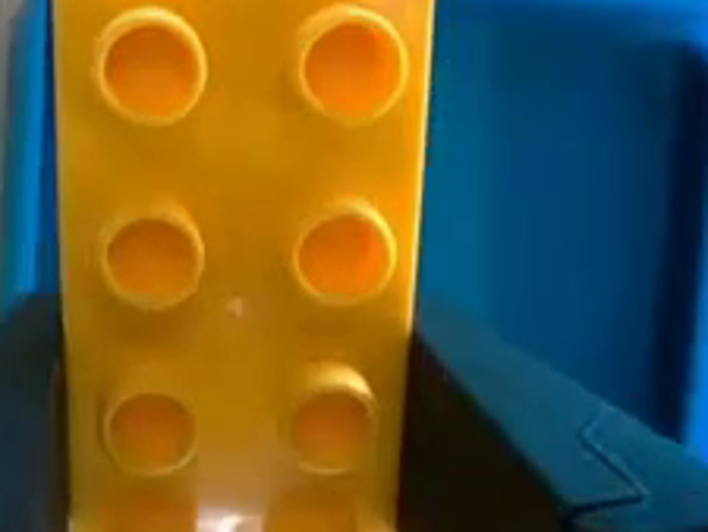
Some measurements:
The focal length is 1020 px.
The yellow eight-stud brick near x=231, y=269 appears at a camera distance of 91 mm.
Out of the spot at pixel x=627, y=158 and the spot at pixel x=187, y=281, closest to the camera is the spot at pixel x=187, y=281.
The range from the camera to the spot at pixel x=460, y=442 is 82 mm.
